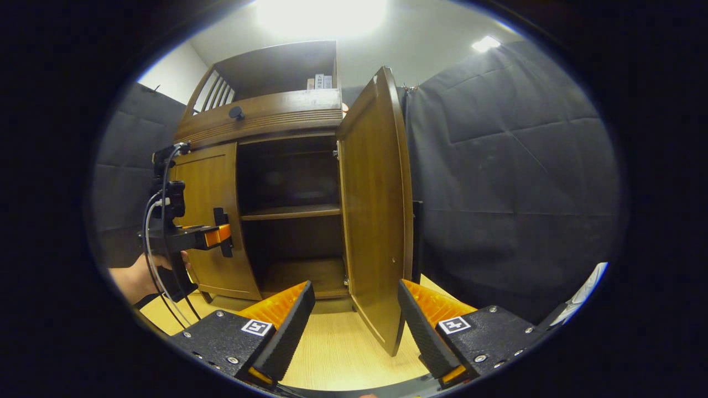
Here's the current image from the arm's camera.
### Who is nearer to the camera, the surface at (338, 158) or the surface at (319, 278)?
the surface at (338, 158)

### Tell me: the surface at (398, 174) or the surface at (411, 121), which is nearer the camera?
the surface at (398, 174)

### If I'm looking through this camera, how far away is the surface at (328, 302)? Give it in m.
0.54 m

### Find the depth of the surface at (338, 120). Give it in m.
0.41 m

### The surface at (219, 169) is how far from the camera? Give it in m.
0.36 m

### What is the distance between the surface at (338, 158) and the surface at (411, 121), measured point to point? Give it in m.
0.95 m

